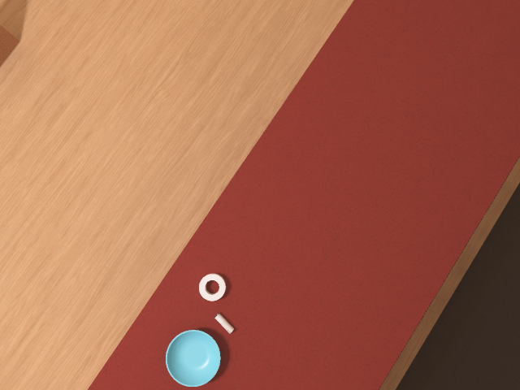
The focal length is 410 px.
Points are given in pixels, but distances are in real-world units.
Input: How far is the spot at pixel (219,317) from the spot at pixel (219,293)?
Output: 5.2 centimeters
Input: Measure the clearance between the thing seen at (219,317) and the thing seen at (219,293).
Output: 2.9 centimeters
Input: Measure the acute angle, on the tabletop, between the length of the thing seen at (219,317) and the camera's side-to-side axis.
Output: 45 degrees
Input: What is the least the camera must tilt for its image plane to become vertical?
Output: 83 degrees
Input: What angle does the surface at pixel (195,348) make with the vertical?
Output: 90 degrees
